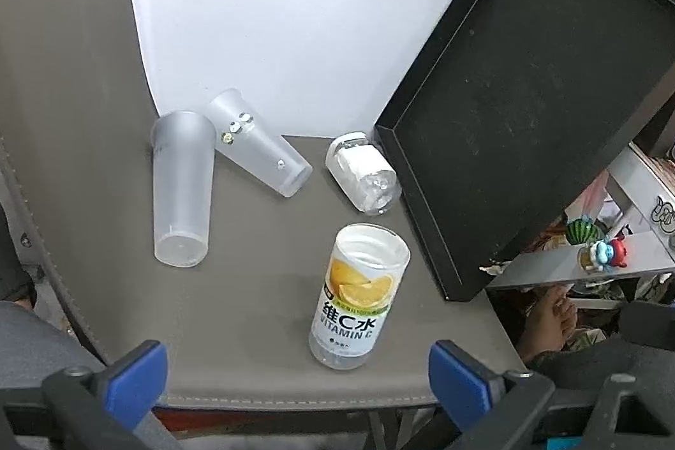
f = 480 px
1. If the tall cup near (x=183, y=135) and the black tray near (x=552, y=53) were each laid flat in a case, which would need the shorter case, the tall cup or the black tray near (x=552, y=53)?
the tall cup
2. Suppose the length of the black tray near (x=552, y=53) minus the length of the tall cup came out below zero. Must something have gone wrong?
yes
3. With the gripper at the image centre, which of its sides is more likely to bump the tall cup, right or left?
left
